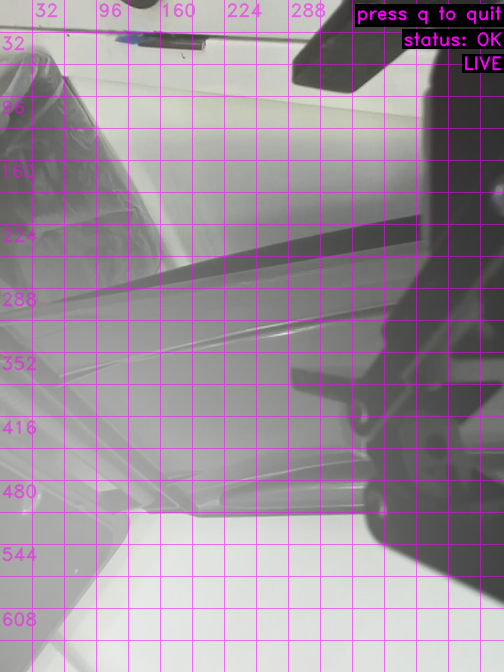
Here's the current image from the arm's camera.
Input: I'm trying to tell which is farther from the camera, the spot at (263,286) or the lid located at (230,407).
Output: lid located at (230,407)
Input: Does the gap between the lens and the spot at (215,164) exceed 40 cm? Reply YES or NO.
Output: YES
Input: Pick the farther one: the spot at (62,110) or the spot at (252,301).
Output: spot at (62,110)
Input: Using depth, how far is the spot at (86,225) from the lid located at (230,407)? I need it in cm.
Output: 37.1
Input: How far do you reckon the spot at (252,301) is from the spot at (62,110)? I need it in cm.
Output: 40.4
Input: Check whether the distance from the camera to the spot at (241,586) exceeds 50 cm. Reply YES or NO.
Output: YES
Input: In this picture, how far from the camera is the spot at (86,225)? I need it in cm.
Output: 73.8
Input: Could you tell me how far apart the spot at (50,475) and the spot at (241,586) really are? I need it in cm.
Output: 32.7
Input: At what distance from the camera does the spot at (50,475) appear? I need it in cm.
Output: 67.6
